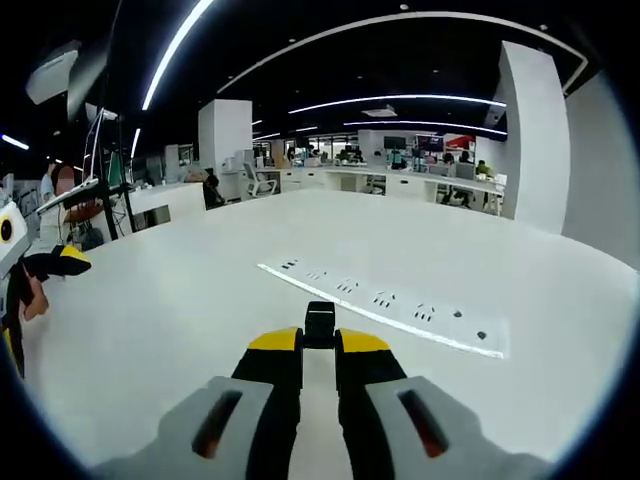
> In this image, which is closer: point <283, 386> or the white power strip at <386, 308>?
point <283, 386>
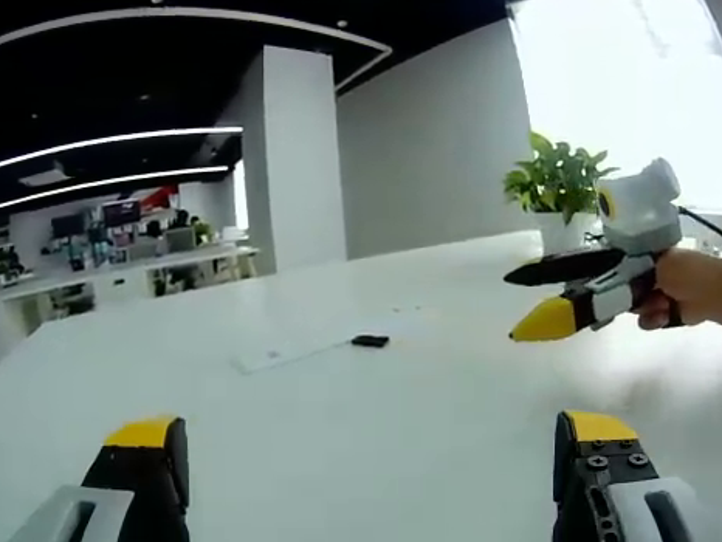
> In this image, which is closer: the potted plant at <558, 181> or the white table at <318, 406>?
white table
